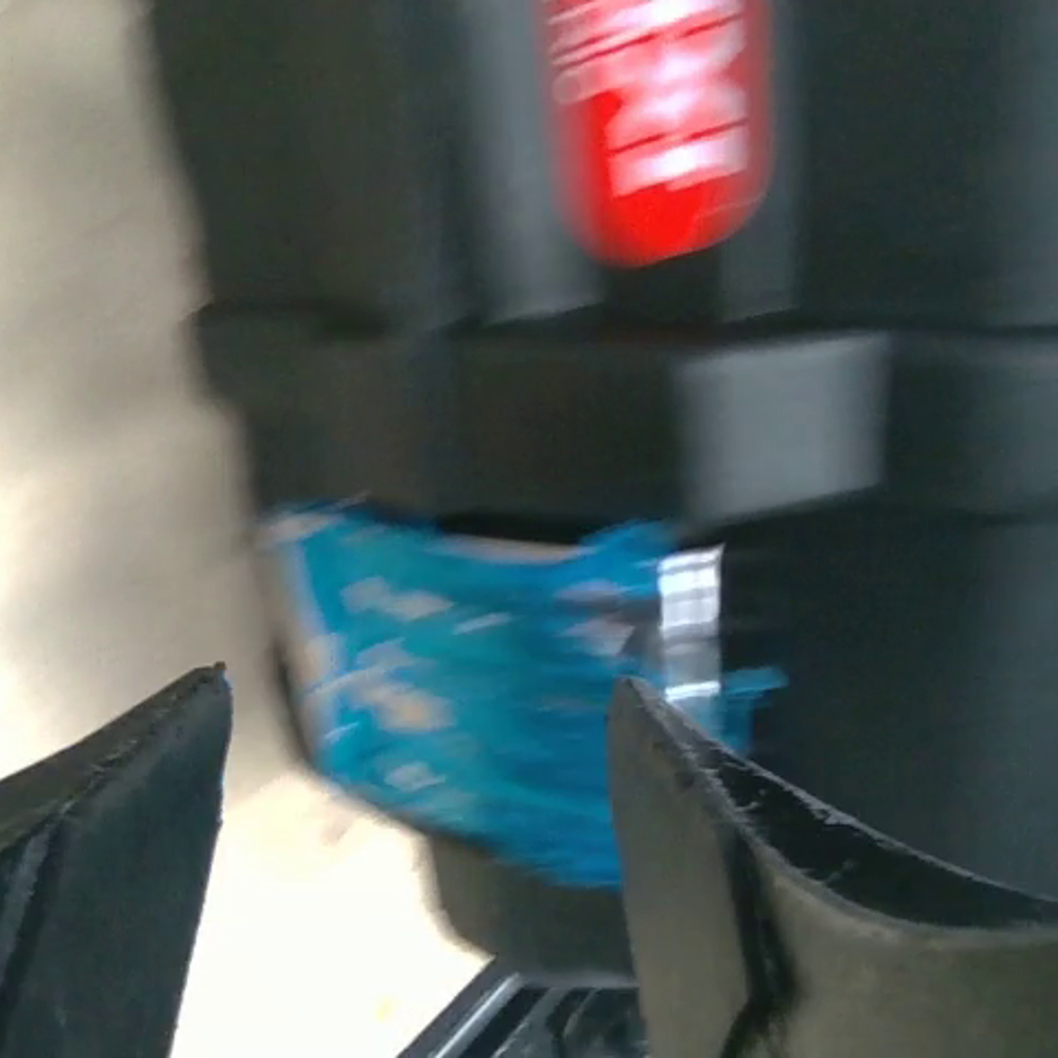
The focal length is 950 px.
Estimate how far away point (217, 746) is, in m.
0.120
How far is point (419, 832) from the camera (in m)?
0.192
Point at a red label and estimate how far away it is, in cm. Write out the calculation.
Pixel: (657, 60)
Edges: (559, 134), (768, 129)
Size in pixels = sqrt((768 - 559)^2 + (134 - 129)^2) = 209 px
Physical size ≈ 2.8 cm
Depth = focal length * physical size / size in pixels = 950 * 2.8 / 209 = 12.7 cm
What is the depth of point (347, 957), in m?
0.315
